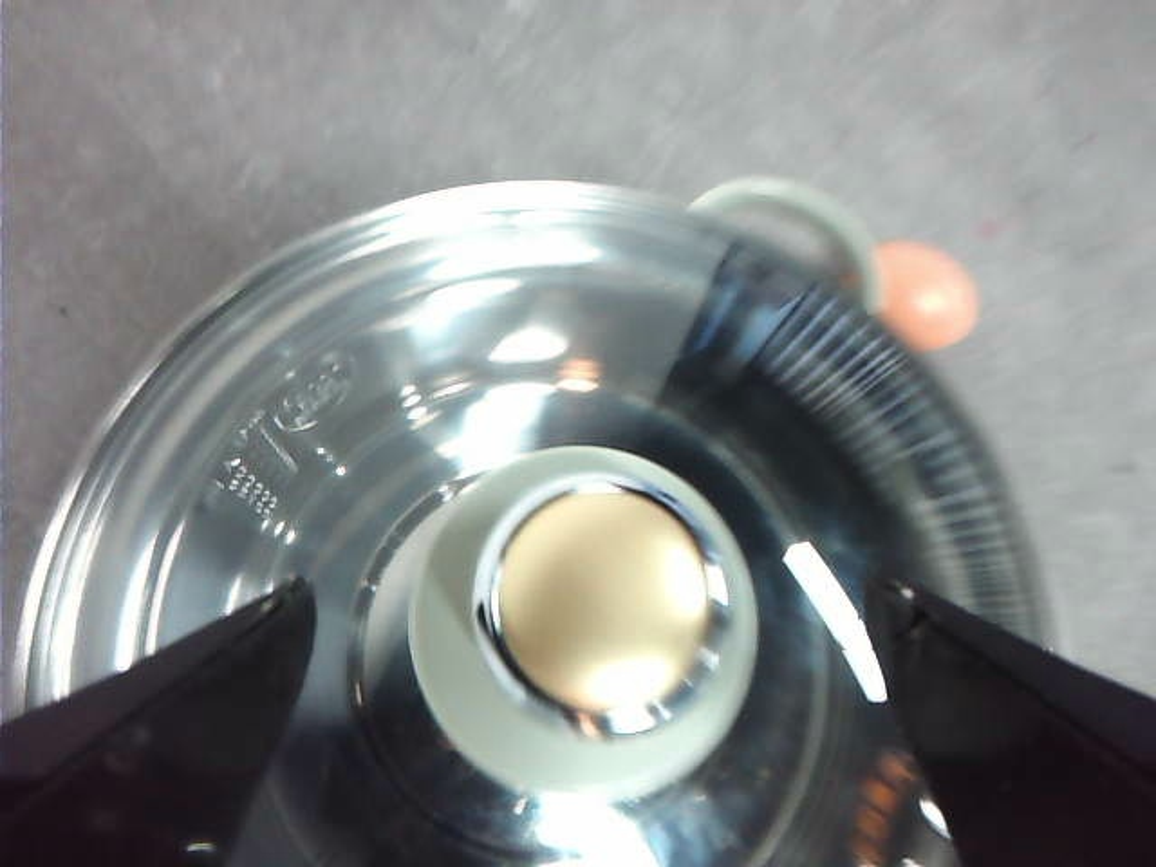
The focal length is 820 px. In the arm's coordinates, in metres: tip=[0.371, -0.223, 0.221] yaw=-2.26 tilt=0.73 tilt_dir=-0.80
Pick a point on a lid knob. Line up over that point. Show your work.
Lid knob: pixel (587, 616)
Going straight down, the gripper lands at: (584, 613)
Error right in the picture ≈ 0.001 m
Error up in the picture ≈ -0.001 m
Picture right, in the arm's axes = (cos(yaw), sin(yaw)) = (cos(-2.26), sin(-2.26)) = (-0.636, -0.772)
Picture up, in the arm's axes = (-sin(yaw), cos(yaw)) = (0.772, -0.636)
Move = error right × picture right + error up × picture up = 0.001 × (-0.636, -0.772) + (-0.001) × (0.772, -0.636) = (-0.001, 0.000) m
Target = tip + move = (0.371, -0.223) + (-0.001, 0.000) = (0.370, -0.223) m
Length of the move = √((-0.001)² + 0.000²) = 0.001 m
Lined up to begin with (within 0.02 m)? 0.001 < 0.02, so yes
